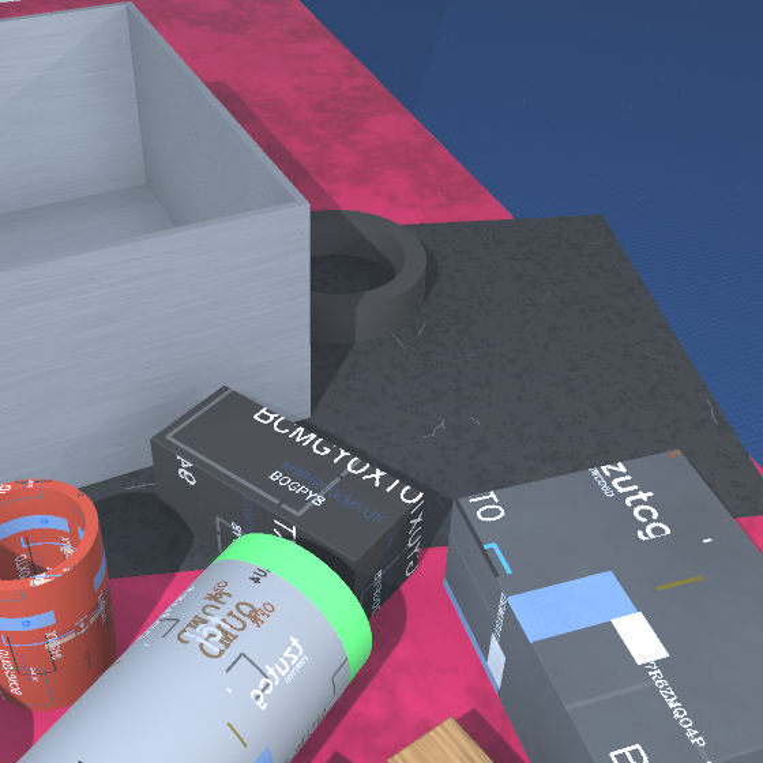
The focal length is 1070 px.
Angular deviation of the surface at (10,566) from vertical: 1°
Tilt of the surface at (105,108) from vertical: 0°
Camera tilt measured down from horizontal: 40°
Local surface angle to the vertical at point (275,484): 90°
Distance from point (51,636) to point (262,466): 10.7 centimeters
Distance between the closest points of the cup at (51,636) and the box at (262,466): 5.3 centimeters
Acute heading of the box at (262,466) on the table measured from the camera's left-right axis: 36°
